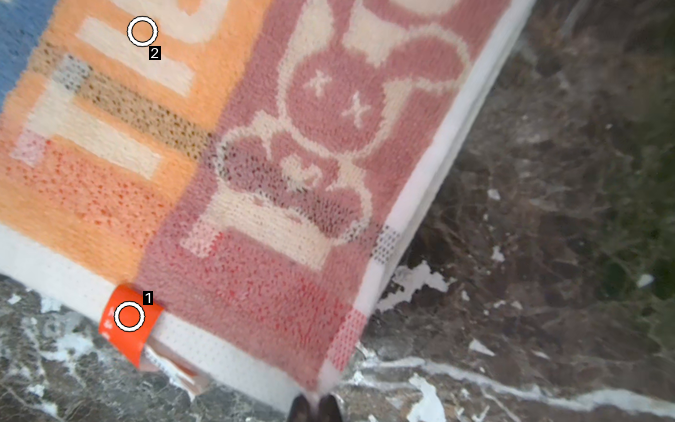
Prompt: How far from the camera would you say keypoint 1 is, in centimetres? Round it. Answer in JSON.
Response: {"result_cm": 10}

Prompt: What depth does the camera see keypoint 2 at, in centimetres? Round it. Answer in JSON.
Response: {"result_cm": 10}

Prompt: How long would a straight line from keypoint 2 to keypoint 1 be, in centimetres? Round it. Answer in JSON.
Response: {"result_cm": 9}

